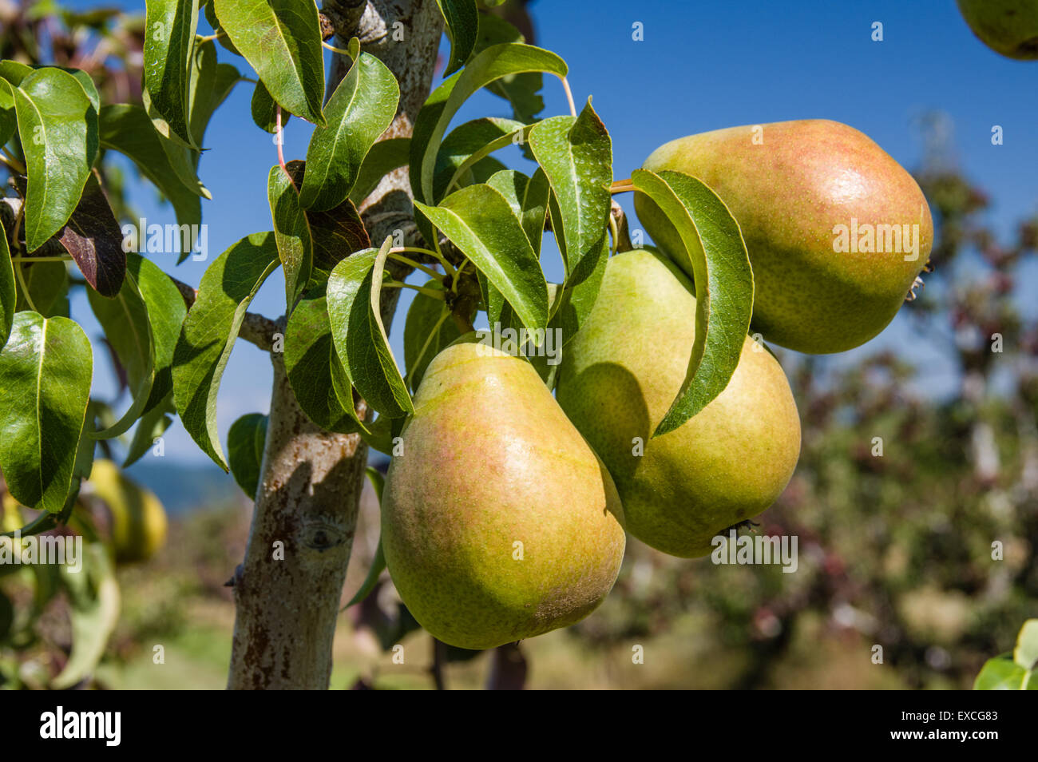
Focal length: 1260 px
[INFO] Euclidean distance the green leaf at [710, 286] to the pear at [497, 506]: 9.0 cm
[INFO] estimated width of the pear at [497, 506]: 7.0 cm
